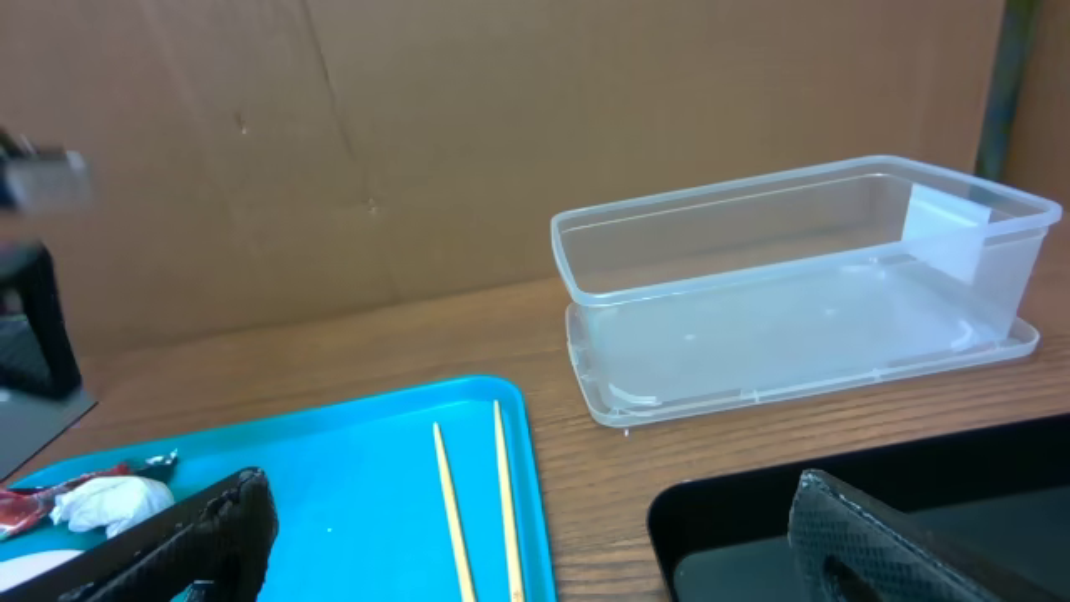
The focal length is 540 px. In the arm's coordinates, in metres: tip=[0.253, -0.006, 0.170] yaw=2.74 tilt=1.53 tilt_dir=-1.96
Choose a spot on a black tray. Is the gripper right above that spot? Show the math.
Black tray: pixel (978, 479)
Going straight down, the gripper lands: below the image
Error right in the image ≈ 0.203 m
Error up in the image ≈ 0.137 m
Image right, in the arm's axes = (cos(yaw), sin(yaw)) = (cos(2.74), sin(2.74)) = (-0.920, 0.391)
Image up, in the arm's axes = (-sin(yaw), cos(yaw)) = (-0.391, -0.920)
Move = error right × image right + error up × image up = 0.203 × (-0.920, 0.391) + 0.137 × (-0.391, -0.920) = (-0.240, -0.047) m
Goal = tip + move = (0.253, -0.006) + (-0.240, -0.047) = (0.013, -0.053) m
Length of the move = √((-0.240)² + (-0.047)²) = 0.245 m
Lined up (within 0.02 m)? 0.245 ≥ 0.02, so no
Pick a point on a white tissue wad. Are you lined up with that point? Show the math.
White tissue wad: pixel (112, 502)
Going straight down, the gripper lands: below the image
Error right in the image ≈ -0.304 m
Error up in the image ≈ 0.181 m
Image right, in the arm's axes = (cos(yaw), sin(yaw)) = (cos(2.74), sin(2.74)) = (-0.920, 0.391)
Image up, in the arm's axes = (-sin(yaw), cos(yaw)) = (-0.391, -0.920)
Move = error right × image right + error up × image up = -0.304 × (-0.920, 0.391) + 0.181 × (-0.391, -0.920) = (0.209, -0.285) m
Goal = tip + move = (0.253, -0.006) + (0.209, -0.285) = (0.462, -0.291) m
Length of the move = √(0.209² + (-0.285)²) = 0.353 m
Lined up (within 0.02 m)? 0.353 ≥ 0.02, so no
